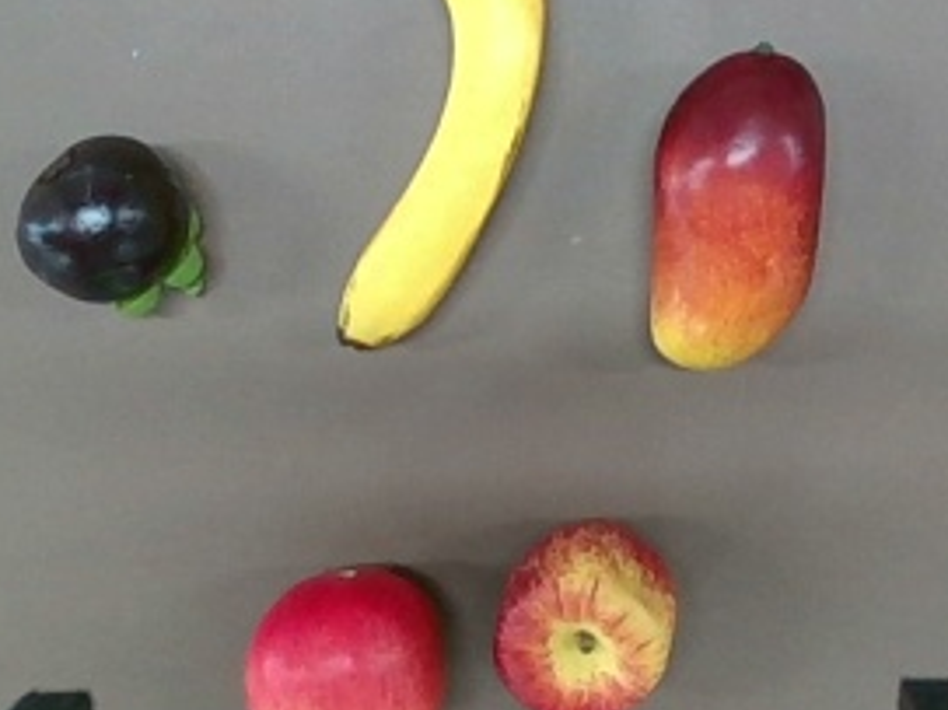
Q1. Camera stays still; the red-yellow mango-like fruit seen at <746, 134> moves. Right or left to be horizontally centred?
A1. left

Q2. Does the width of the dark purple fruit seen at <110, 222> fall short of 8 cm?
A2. Yes

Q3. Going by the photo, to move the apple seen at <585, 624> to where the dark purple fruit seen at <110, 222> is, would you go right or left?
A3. left

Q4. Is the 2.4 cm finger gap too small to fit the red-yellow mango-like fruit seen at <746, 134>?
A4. Yes

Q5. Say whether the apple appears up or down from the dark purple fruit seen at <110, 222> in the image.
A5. down

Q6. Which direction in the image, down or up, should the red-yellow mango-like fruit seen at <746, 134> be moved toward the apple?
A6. down

